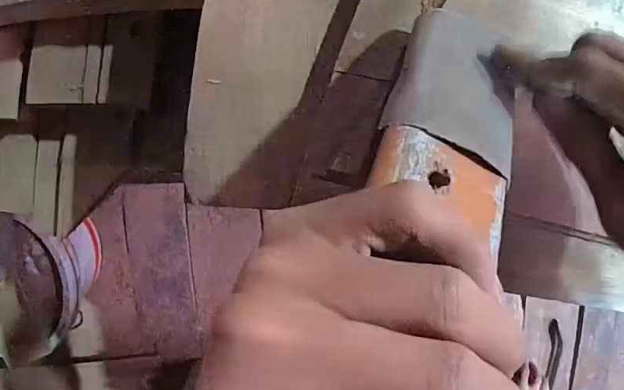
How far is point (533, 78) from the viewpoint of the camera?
0.607ft

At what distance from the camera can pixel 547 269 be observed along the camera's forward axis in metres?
0.27

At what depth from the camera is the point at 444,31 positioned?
21.6 cm

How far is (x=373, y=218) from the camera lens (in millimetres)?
130

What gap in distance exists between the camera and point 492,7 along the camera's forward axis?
244mm

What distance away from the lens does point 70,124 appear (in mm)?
415

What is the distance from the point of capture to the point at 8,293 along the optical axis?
65.9cm

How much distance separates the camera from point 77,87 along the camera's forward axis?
36.2 centimetres

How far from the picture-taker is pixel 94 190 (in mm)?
429

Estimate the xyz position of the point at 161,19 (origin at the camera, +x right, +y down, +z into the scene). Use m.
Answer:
(-0.144, -0.165, 0.416)
